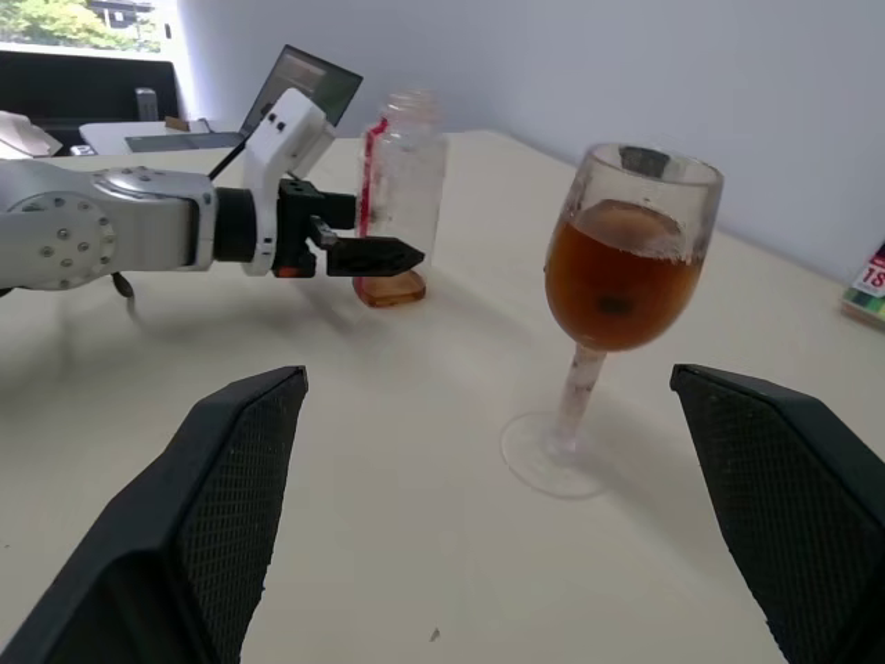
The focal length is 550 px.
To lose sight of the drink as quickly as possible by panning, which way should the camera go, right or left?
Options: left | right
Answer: left
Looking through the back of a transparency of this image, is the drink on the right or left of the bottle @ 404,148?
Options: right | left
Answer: left
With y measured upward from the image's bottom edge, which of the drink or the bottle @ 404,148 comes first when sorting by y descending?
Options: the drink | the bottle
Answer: the bottle
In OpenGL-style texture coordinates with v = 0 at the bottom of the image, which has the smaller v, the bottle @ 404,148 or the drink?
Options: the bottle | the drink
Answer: the drink
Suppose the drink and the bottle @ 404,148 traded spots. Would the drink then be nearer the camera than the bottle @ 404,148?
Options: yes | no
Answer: no
